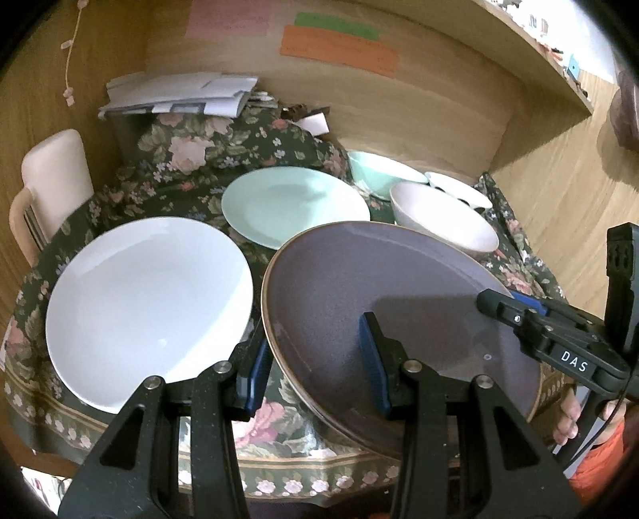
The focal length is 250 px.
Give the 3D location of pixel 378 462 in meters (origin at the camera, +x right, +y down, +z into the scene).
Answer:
(0.041, 0.143, 0.122)

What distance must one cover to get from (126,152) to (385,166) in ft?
1.53

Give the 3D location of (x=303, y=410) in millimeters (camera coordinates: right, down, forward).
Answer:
(-11, 104, 143)

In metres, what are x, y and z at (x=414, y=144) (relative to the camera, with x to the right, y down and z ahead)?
(0.200, -0.237, 0.447)

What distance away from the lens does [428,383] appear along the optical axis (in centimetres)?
6.6

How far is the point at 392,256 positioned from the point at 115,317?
23.6 centimetres

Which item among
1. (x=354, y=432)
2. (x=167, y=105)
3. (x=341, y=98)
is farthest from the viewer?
(x=341, y=98)

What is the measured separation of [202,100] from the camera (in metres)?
0.22

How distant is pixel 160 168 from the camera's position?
0.872 ft

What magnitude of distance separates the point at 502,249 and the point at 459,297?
1.004 feet

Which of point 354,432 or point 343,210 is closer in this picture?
point 354,432

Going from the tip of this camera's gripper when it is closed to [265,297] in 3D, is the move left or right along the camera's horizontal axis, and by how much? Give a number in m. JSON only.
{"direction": "left", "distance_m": 0.026}

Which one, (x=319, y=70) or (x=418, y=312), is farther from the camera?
(x=319, y=70)

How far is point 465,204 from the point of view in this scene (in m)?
0.34

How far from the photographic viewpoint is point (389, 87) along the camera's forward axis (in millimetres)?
362

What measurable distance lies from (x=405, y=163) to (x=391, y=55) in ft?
0.77

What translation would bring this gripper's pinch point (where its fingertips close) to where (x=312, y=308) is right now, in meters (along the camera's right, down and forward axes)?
(-0.003, -0.007, 0.001)

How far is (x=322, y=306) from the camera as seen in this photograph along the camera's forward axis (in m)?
0.14

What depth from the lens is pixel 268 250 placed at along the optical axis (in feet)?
0.80

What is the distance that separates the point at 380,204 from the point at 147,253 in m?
0.32

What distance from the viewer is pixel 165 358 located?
0.456ft

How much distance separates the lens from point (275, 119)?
11.45 inches

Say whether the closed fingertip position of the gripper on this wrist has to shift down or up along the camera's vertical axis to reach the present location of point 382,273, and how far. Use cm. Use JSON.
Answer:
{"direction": "up", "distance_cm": 2.3}

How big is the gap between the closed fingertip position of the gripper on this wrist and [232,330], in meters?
0.07

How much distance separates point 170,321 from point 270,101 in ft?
1.00

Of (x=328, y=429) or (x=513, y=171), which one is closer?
(x=328, y=429)

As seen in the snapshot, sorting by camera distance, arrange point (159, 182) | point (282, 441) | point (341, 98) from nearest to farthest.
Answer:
1. point (282, 441)
2. point (159, 182)
3. point (341, 98)
